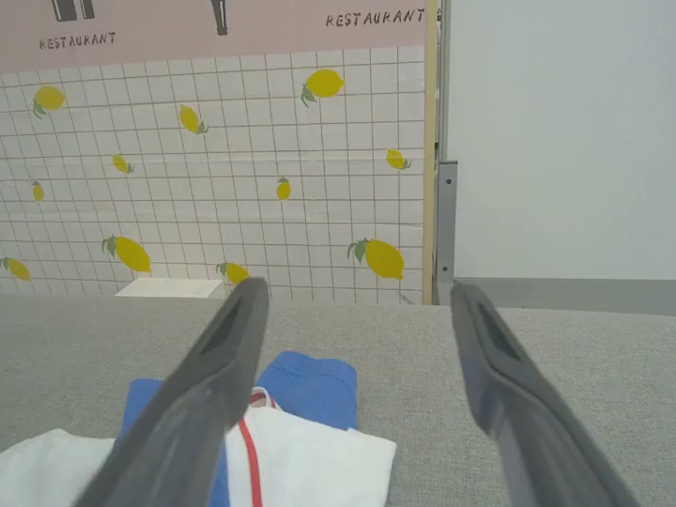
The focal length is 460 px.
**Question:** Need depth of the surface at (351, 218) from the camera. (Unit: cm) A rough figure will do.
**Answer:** I'd say 96 centimeters.

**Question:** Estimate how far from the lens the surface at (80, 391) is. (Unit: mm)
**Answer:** Roughly 360 millimeters from the viewpoint.

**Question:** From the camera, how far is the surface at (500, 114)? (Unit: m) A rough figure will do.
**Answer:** It's 1.00 meters away.

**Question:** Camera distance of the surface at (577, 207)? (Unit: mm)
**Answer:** It's about 1047 millimeters away.

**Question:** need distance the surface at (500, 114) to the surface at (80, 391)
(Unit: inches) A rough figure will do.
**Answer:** About 37 inches apart.

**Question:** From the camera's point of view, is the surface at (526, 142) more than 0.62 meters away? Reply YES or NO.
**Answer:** YES

